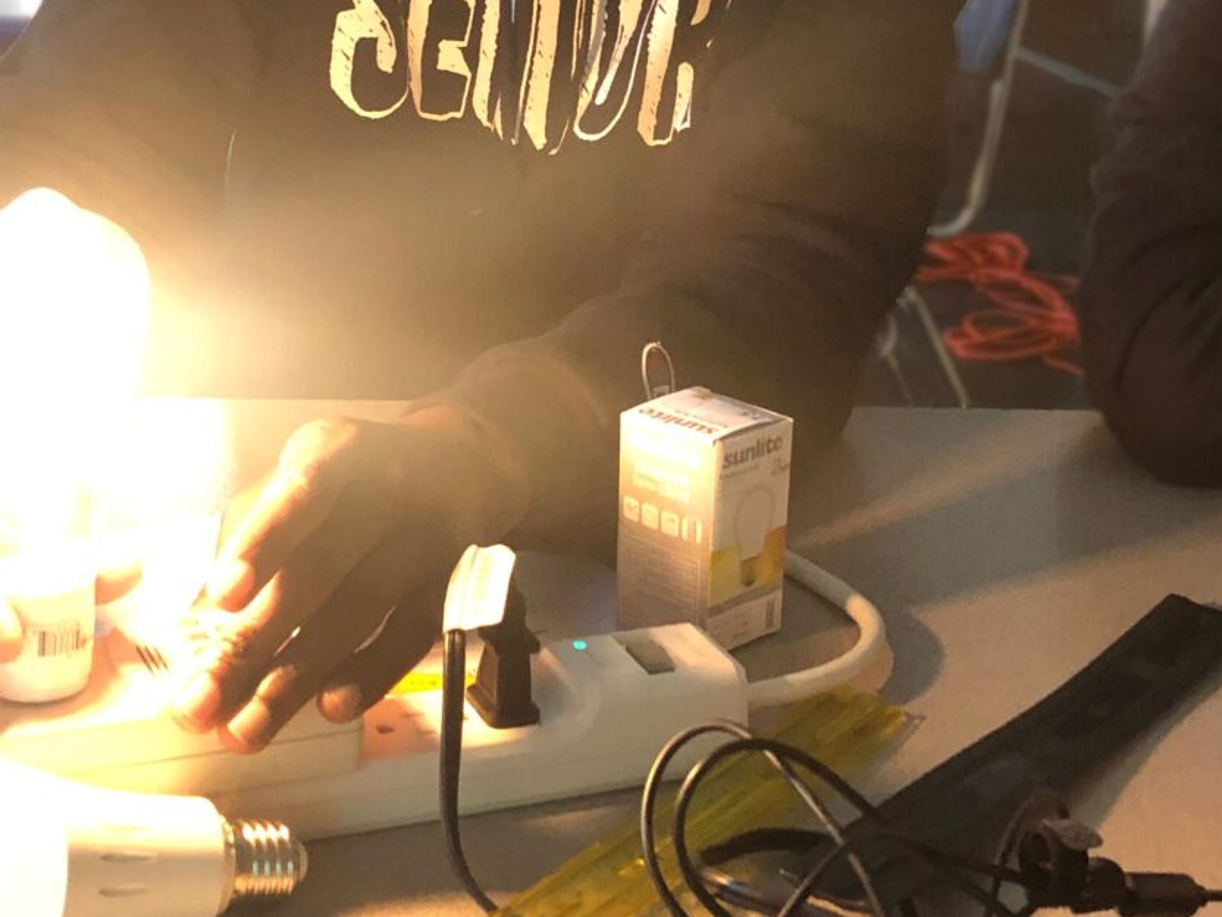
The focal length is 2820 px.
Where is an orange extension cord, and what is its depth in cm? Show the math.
Location: (1008, 303)
Endpoints: (931, 241), (1081, 374)
Size in pixels = sqrt((1081 - 931)^2 + (374 - 241)^2) = 200 px
Physical size ≈ 25.4 cm
Depth = focal length * physical size / size in pixels = 2820 * 25.4 / 200 = 358.1 cm
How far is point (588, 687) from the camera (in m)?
1.524
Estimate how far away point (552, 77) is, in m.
1.879
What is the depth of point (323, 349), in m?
1.922
